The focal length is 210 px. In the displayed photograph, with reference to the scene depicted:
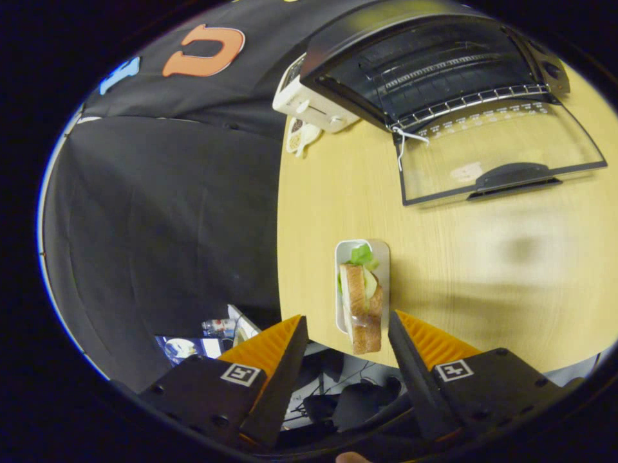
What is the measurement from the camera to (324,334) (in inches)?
14.32

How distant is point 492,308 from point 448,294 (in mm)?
66

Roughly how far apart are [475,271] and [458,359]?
174mm

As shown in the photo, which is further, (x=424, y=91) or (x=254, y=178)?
(x=254, y=178)

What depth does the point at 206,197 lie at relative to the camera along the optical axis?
2.716ft

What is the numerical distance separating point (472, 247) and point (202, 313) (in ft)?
3.715

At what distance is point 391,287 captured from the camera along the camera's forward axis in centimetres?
26.8

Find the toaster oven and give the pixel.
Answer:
(432, 71)

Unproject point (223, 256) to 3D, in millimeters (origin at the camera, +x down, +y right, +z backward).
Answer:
(131, -413, -929)

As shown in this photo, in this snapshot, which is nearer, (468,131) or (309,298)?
(468,131)

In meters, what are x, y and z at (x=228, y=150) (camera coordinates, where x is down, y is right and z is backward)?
(-0.404, -0.374, -0.801)

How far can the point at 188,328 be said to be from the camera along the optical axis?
2.734 ft

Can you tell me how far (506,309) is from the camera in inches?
5.36

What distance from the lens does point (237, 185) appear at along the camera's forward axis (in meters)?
0.881

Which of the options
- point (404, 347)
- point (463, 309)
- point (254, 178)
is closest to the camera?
point (404, 347)

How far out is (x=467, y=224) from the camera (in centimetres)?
19.8

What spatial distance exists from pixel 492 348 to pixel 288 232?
47.8cm

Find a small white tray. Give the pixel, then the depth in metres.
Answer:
(382, 257), 0.263 metres

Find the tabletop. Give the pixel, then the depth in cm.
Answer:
(496, 270), 15.9 cm

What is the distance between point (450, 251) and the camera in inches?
8.31
